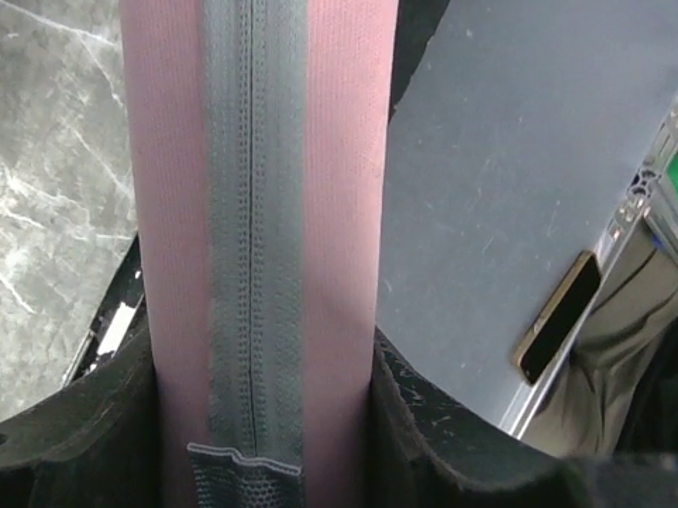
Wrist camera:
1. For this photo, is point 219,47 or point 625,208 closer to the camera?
point 219,47
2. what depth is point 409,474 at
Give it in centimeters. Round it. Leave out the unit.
8
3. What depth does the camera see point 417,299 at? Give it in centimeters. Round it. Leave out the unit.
48
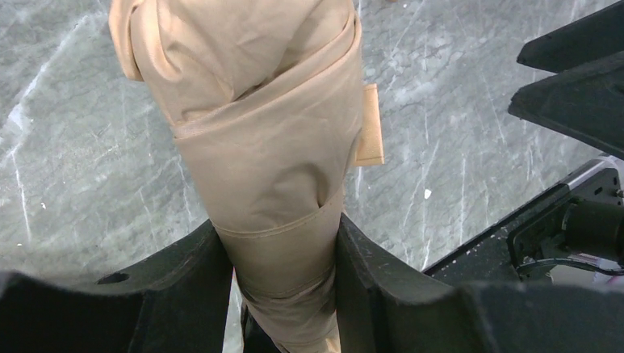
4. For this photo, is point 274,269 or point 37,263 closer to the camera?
point 274,269
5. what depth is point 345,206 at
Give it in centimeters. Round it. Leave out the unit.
32
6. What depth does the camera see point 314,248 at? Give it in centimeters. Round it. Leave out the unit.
11
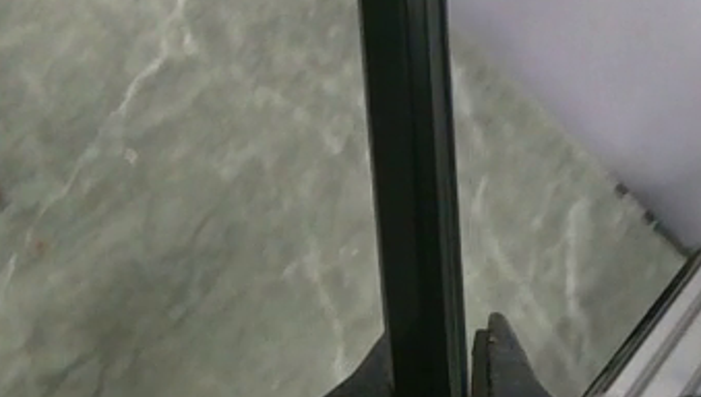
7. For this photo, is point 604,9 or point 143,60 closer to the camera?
point 143,60
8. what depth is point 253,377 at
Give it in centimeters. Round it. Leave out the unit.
47
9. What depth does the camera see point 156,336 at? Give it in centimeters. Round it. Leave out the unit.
46
